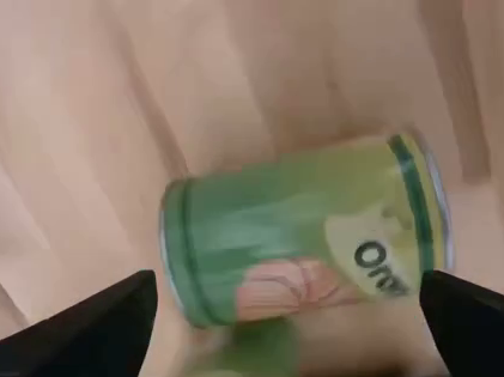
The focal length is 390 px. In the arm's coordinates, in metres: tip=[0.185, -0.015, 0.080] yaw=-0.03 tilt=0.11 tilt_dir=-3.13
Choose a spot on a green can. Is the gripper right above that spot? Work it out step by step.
Green can: pixel (297, 233)
Where the gripper would land: (298, 243)
Gap right in the image ~ -0.001 m
Gap up in the image ~ 0.003 m
Image right, in the arm's axes = (cos(yaw), sin(yaw)) = (cos(-0.03), sin(-0.03)) = (1.000, -0.030)
Image up, in the arm's axes = (-sin(yaw), cos(yaw)) = (0.030, 1.000)
Move = gap right * image right + gap up * image up = -0.001 * (1.000, -0.030) + 0.003 * (0.030, 1.000) = (-0.001, 0.003) m
Target = tip + move = (0.185, -0.015) + (-0.001, 0.003) = (0.184, -0.012) m
Distance to move = sqrt((-0.001)**2 + 0.003**2) = 0.003 m
Lined up (within 0.02 m)? 0.003 < 0.02, so yes
